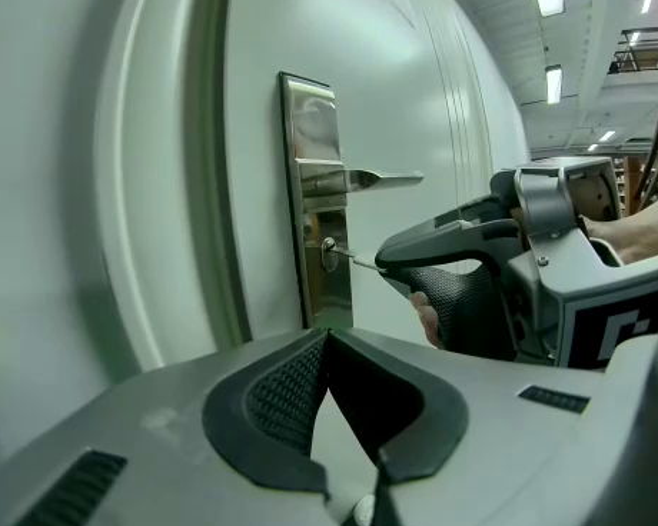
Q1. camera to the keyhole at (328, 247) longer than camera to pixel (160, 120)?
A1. yes

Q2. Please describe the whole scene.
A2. A white door with a metal lever handle and lock plate is seen close up, with a key at the lock held by a gripper with dark, textured fingers. Another dark, textured gripper is in the foreground, and part of a person's hand is visible on the right. Behind them is a large indoor space with ceiling lights.

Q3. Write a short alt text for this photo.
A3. A gripper holding a key at the lock of a white door.

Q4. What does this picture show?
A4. A hand-held gripper is holding a key at the lock of a white door with a shiny metal handle.

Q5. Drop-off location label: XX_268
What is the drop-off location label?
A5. XX_268

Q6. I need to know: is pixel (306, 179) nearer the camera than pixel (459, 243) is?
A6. no

